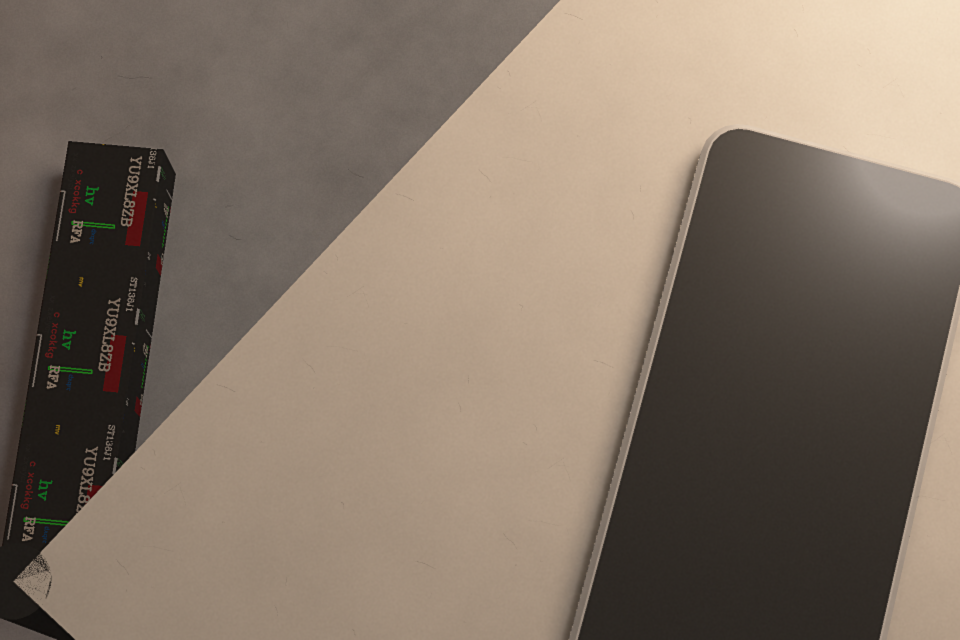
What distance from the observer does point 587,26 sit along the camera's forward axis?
49.2cm

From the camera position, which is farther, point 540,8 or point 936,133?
point 540,8

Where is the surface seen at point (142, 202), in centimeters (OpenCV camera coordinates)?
(-15.5, -5.4, 82.1)

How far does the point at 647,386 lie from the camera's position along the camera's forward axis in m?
0.457

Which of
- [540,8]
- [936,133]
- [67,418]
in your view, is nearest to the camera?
[936,133]

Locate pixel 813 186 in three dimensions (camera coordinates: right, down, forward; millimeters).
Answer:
(88, -35, 471)

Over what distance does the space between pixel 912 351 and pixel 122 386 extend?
17.10 inches

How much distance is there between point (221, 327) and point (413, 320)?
0.386 m

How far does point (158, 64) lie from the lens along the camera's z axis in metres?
0.877

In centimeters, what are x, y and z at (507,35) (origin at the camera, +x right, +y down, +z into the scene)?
(1.4, -14.0, 88.0)

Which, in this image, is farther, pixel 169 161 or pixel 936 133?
pixel 169 161

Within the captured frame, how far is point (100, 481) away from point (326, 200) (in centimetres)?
17.4

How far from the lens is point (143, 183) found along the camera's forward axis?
0.823m

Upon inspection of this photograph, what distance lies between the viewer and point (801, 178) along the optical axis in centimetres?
47.1

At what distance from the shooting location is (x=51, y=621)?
47.1cm

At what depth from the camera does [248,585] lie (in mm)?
453

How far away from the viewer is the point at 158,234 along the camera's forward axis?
834mm

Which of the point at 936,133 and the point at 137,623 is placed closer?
the point at 137,623

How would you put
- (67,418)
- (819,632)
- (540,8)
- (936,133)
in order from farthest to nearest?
1. (540,8)
2. (67,418)
3. (936,133)
4. (819,632)

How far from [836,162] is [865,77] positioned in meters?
0.031

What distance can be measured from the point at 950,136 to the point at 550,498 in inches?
5.78

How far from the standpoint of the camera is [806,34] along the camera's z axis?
1.611 ft

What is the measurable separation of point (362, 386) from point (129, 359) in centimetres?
35.9
